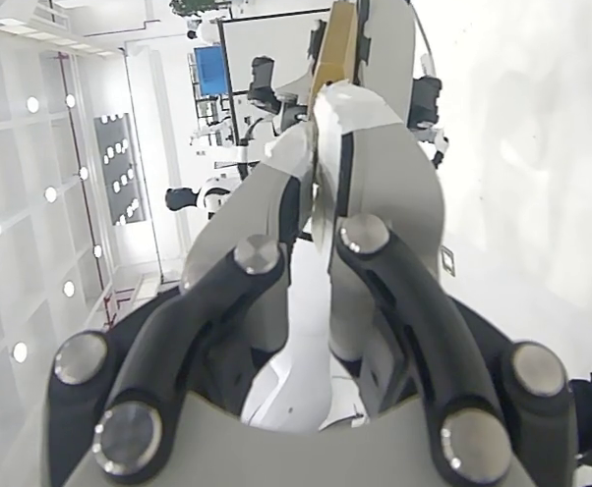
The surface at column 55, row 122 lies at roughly 576.7 cm from the camera.
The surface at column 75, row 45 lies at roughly 561.9 cm from the camera.
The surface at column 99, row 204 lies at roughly 632.0 cm from the camera.
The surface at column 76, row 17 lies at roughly 560.2 cm from the camera.
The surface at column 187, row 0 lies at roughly 516.1 cm from the camera.
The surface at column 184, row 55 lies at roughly 576.4 cm from the camera.
